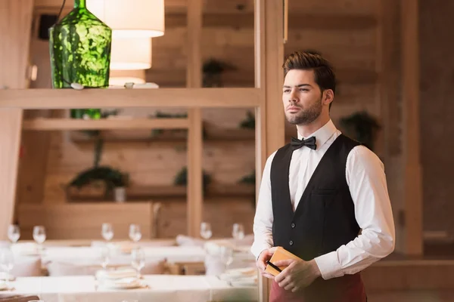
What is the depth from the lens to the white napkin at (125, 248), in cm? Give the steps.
Opposite edges: (109, 246), (137, 246)
True size across the line of sight ≈ 22.1 cm
Size in the image = 137 - 109 = 28 px
Focal length ≈ 750 px
Depth = focal length * true size / size in the image = 750 * 22.1 / 28 = 592.0 cm
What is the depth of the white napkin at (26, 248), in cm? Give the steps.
Opposite edges: (11, 248), (37, 248)
True size across the line of sight ≈ 21.3 cm
Size in the image = 37 - 11 = 26 px
Depth = focal length * true size / size in the image = 750 * 21.3 / 26 = 614.4 cm
